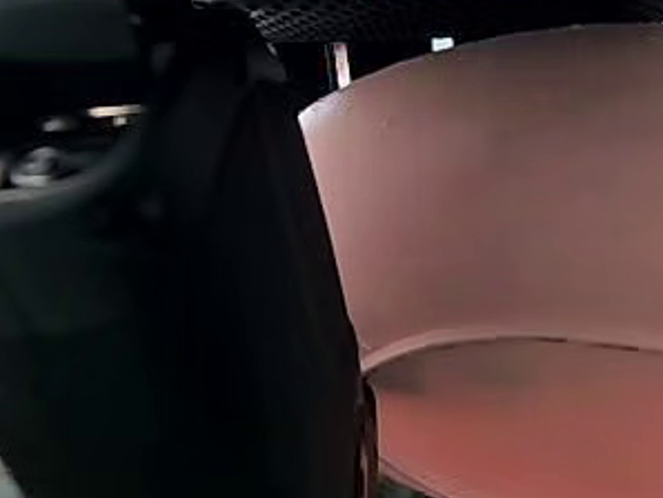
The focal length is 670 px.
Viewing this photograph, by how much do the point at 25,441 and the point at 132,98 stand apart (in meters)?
0.030

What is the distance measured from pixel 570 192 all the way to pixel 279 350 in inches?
1.63

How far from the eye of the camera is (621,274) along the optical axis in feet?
0.242

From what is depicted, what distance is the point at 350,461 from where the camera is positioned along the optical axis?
0.247 feet

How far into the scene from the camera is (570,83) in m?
0.083

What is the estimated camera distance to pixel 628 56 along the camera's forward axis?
0.268 feet

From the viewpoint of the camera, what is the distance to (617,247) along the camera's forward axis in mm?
75

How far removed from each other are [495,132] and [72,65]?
5.2 cm

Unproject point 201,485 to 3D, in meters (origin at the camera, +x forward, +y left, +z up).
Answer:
(0.064, 0.011, -0.021)

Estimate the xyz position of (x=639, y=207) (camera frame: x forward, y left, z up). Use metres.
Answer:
(0.075, -0.036, 0.005)

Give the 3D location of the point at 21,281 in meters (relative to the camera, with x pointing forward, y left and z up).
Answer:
(0.050, 0.021, -0.002)

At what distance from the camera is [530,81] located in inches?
3.38

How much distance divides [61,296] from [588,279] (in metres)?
0.054

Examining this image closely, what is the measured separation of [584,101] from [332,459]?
53mm

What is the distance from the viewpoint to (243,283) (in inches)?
2.19

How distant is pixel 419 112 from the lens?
0.303 feet

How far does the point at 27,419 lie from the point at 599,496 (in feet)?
0.486

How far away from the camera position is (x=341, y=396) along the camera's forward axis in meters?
0.071
